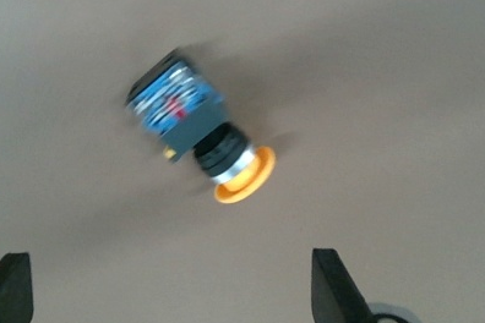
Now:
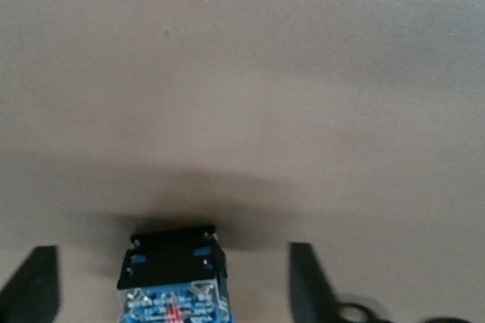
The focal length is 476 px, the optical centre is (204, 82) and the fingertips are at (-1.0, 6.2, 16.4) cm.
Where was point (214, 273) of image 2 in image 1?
[181, 60]
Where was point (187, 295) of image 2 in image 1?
[170, 82]
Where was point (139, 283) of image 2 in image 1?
[136, 94]
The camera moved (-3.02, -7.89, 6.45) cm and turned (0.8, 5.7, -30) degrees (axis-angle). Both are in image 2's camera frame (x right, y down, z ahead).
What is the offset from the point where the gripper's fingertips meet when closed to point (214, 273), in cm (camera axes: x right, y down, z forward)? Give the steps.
Match in image 1: (181, 60)
Lens distortion: small
Corrected for the turn = (181, 60) rotated by (-0.8, -5.7, 30) degrees = (148, 45)
Disparity in y = 45 − 273 = -228 px
Pixels from centre = 45 − 82 = -37 px
Depth = (focal length × move down − pixels from centre × move ahead) / disparity = (476 × (-7.89) − (-37) × 6.45) / (-228) = (-3755.64 − (-238.65)) / (-228) = -3516.99 / (-228) = 15.4 cm
Right of the camera = (x − centre x) × depth / focal length = (214 − 204) × 15.4 / 476 = 0.3 cm
Down from the camera = (y − centre y) × depth / focal length = (273 − 82) × 15.4 / 476 = 6.2 cm
Offset = (right, down, depth) − fingertips = (0.3, 6.2, 15.4) − (-1.0, 6.2, 16.4) = (1.3, 0.0, -1.0) cm
Would the fingertips close on that exact spot? yes
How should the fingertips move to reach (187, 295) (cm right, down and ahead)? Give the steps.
Match in image 1: (170, 82)
Lens distortion: small
Corrected for the turn = (170, 82) rotated by (-0.8, -5.7, 30) degrees = (127, 59)
Disparity in y = 59 − 295 = -236 px
Pixels from centre = 59 − 82 = -23 px
Depth = (focal length × move down − pixels from centre × move ahead) / disparity = (476 × (-7.89) − (-23) × 6.45) / (-236) = (-3755.64 − (-148.35)) / (-236) = -3607.29 / (-236) = 15.3 cm
Right of the camera = (x − centre x) × depth / focal length = (187 − 204) × 15.3 / 476 = -0.5 cm
Down from the camera = (y − centre y) × depth / focal length = (295 − 82) × 15.3 / 476 = 6.8 cm
Offset = (right, down, depth) − fingertips = (-0.5, 6.8, 15.3) − (-1.0, 6.2, 16.4) = (0.5, 0.6, -1.1) cm
Would the fingertips close on that exact spot? yes
